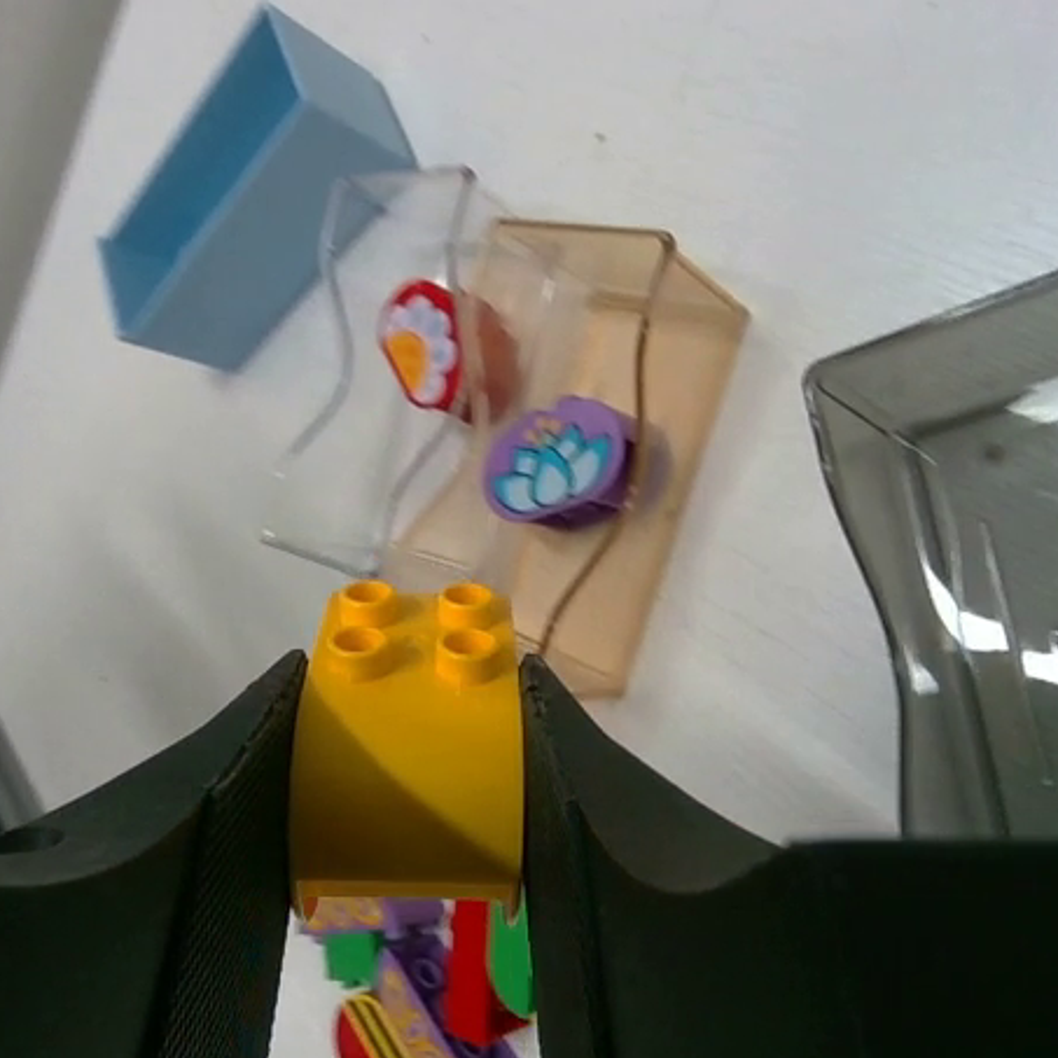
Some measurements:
Planning a pinch grasp: is the light blue bin narrower than the 2 inches finger gap? Format: JSON
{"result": false}
Please estimate the real-world length of the light blue bin, taking its longest visible dimension. [inches] Format: JSON
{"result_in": 7.0}
Depth-wise, which is further back, the yellow brick at (409, 795) or the light blue bin? Format: JSON
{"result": "light blue bin"}
